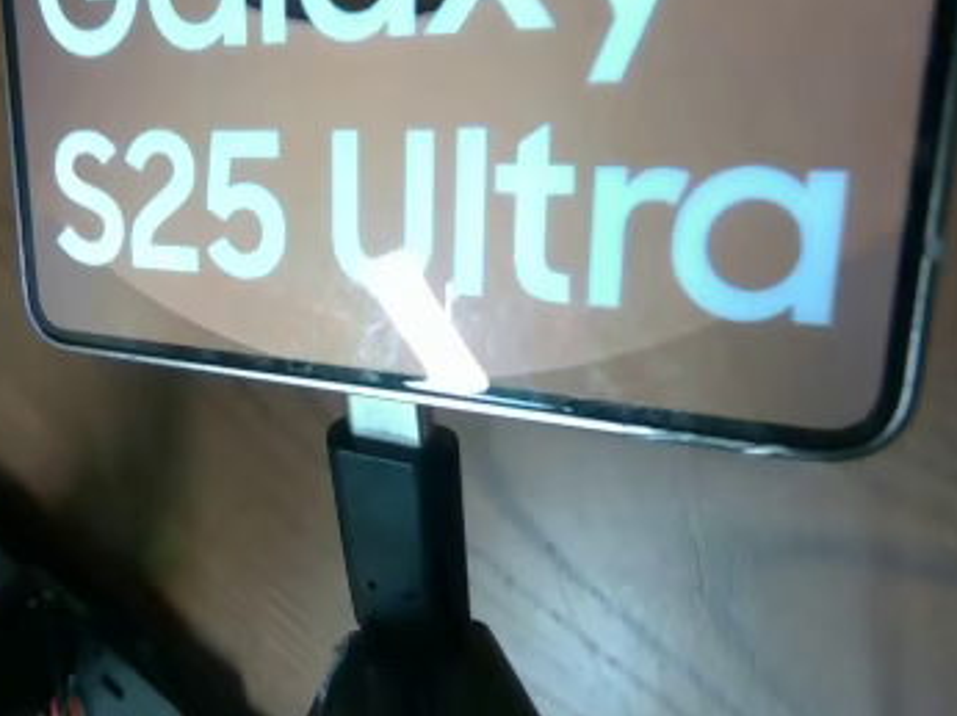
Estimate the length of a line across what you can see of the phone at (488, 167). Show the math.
True size: about 7.4 cm
Edges: (17, 167), (947, 167)
Apparent size = 947 - 17 = 930 px
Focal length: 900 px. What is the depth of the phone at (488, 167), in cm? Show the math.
Depth = focal length * true size / apparent size = 900 * 7.4 / 930 = 7.2 cm
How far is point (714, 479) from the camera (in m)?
0.281
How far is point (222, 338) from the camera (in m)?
0.080
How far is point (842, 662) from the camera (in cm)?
26.4
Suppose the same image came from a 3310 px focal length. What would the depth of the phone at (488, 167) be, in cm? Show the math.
Depth = focal length * true size / apparent size = 3310 * 7.4 / 930 = 26.3 cm
